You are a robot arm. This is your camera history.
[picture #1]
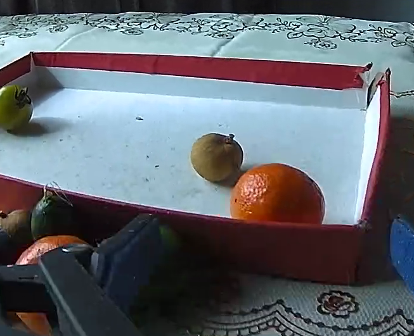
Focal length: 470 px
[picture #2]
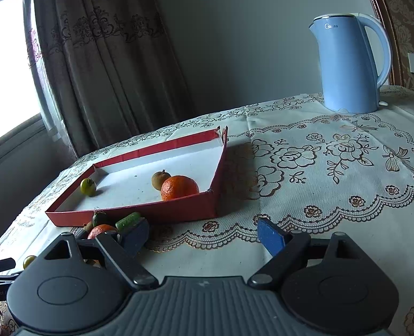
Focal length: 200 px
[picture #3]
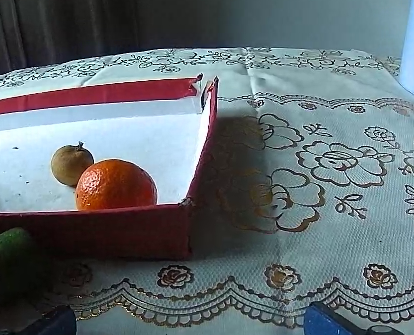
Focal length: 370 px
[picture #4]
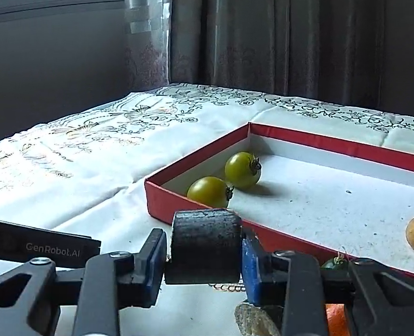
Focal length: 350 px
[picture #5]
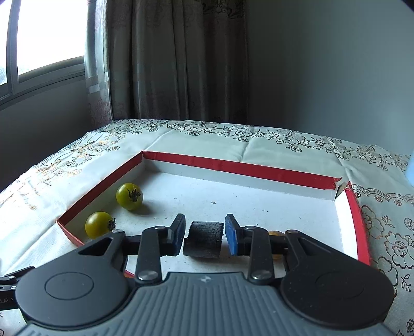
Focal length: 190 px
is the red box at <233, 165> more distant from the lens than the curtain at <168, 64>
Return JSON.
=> {"answer": false}
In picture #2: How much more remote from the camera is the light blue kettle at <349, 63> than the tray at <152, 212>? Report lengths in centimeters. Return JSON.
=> {"answer_cm": 9}
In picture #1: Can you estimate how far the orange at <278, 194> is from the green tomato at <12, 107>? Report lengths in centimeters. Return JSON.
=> {"answer_cm": 23}
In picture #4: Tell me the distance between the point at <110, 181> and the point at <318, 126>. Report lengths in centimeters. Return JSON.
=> {"answer_cm": 30}
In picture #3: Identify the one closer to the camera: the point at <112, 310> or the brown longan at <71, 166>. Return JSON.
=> {"answer": "point at <112, 310>"}
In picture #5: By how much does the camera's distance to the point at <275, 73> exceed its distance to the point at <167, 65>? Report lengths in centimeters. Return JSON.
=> {"answer_cm": 25}
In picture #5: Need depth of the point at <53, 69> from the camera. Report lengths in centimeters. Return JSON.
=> {"answer_cm": 53}
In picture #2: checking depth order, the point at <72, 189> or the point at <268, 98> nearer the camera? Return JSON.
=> {"answer": "point at <72, 189>"}
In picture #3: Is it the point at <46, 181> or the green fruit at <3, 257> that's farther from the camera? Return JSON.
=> {"answer": "point at <46, 181>"}
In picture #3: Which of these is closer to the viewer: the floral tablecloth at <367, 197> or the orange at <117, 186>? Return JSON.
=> {"answer": "orange"}
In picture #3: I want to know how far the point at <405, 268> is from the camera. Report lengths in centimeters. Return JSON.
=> {"answer_cm": 17}
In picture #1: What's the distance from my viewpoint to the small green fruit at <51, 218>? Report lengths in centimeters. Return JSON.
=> {"answer_cm": 21}
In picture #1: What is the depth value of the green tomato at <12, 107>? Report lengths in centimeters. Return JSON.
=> {"answer_cm": 34}
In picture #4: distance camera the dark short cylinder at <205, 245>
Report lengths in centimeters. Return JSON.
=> {"answer_cm": 12}
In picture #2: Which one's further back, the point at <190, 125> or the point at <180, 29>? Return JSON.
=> {"answer": "point at <180, 29>"}
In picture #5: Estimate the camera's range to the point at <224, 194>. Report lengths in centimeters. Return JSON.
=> {"answer_cm": 25}
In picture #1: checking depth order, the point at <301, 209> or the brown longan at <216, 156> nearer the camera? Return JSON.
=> {"answer": "point at <301, 209>"}
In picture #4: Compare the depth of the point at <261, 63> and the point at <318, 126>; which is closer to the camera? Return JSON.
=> {"answer": "point at <318, 126>"}
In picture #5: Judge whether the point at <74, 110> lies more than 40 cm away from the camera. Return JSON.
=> {"answer": true}
